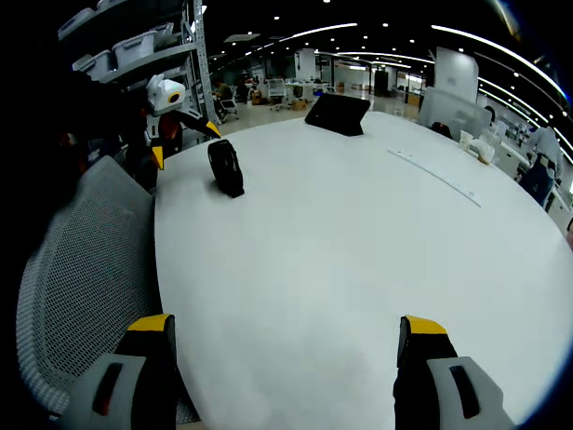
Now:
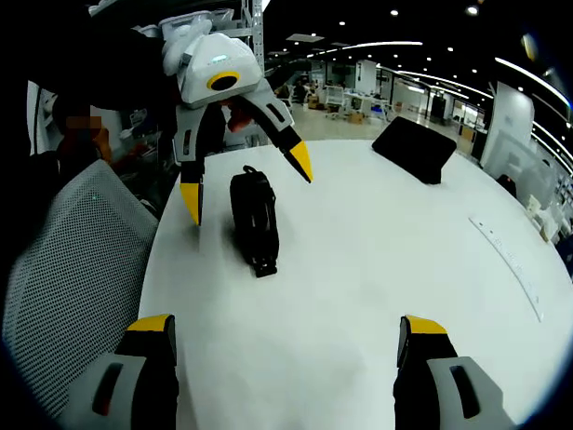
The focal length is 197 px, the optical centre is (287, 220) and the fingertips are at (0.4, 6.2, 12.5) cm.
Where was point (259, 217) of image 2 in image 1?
[229, 159]
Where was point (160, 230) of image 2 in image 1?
[157, 199]
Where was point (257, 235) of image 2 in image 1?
[229, 173]
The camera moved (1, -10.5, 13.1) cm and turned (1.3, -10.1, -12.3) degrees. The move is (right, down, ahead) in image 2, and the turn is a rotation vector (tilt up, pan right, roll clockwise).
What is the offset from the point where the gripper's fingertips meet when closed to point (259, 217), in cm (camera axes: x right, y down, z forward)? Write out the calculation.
In image 1: (229, 159)
Lens distortion: too large to triangulate
Depth ≈ 19.7 cm
Right of the camera = (x - centre x) · depth / focal length = (259 - 287) · 19.7 / 197 = -2.8 cm
Down from the camera = (y - centre y) · depth / focal length = (217 - 220) · 19.7 / 197 = -0.3 cm
Offset = (right, down, depth) - fingertips = (-2.8, -0.3, 19.7) - (0.4, 6.2, 12.5) = (-3.2, -6.5, 7.2) cm
Between the fingers? no
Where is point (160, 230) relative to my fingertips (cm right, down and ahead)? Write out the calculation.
In image 1: (157, 199)
Lens distortion: too large to triangulate
Depth ≈ 27.6 cm
Right of the camera ≈ -20.9 cm
Down from the camera ≈ 1.6 cm
Offset = (right, down, depth) - fingertips = (-20.9, 1.6, 27.6) - (0.4, 6.2, 12.5) = (-21.3, -4.6, 15.1) cm
Between the fingers? no
